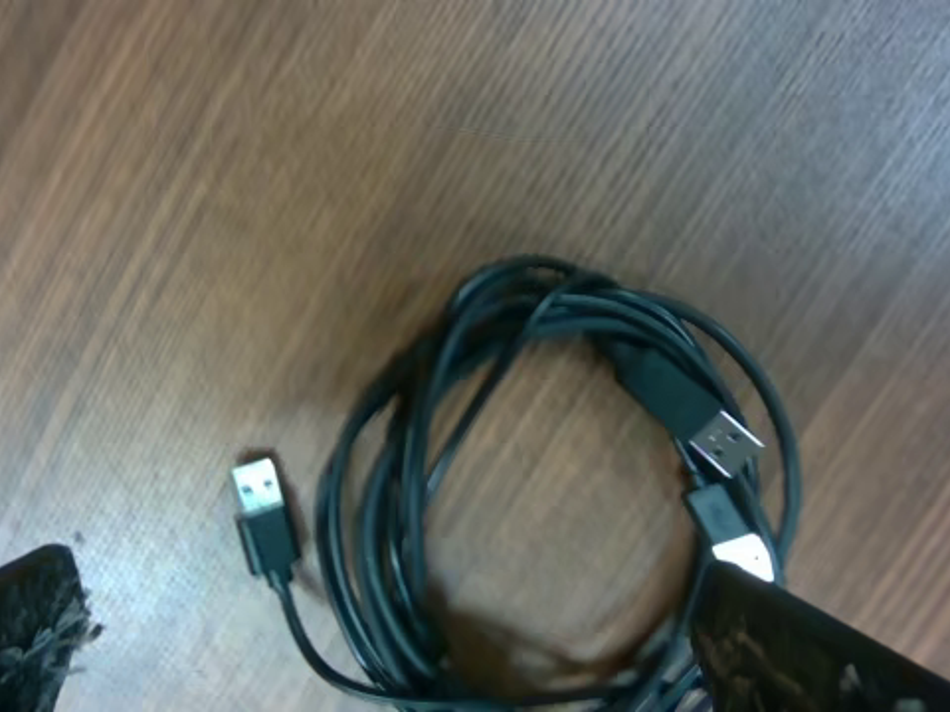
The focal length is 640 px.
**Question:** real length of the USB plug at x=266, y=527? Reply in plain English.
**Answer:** That's around 3.3 centimeters.

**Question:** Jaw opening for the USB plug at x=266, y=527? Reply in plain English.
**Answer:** Maybe 1.4 centimeters.

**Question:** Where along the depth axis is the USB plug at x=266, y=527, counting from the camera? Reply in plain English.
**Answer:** The depth is 17.7 centimeters.

